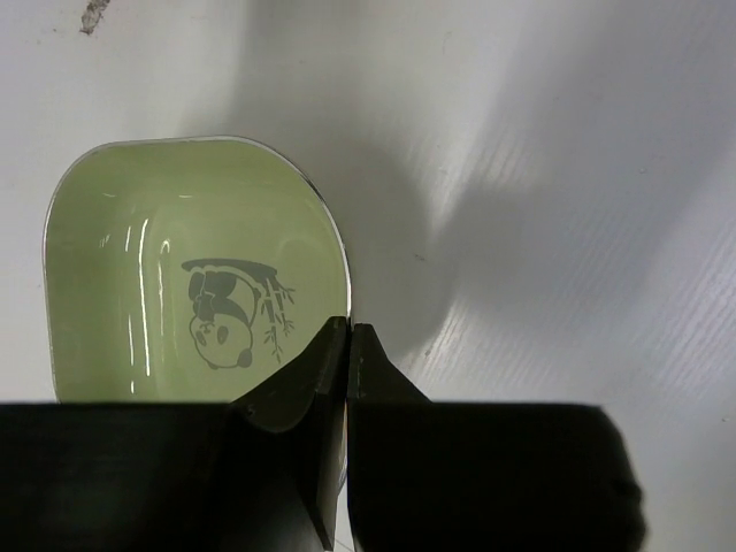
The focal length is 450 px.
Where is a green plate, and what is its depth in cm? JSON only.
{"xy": [196, 265], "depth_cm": 19.8}
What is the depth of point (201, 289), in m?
0.199
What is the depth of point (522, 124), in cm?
17.1
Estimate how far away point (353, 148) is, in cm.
19.6
